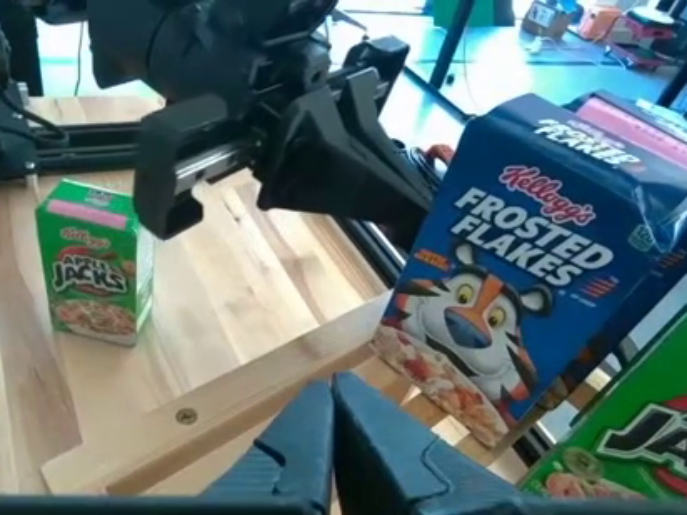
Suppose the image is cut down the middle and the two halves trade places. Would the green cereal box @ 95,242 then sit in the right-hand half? Yes.
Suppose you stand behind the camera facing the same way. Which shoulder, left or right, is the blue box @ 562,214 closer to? Right.
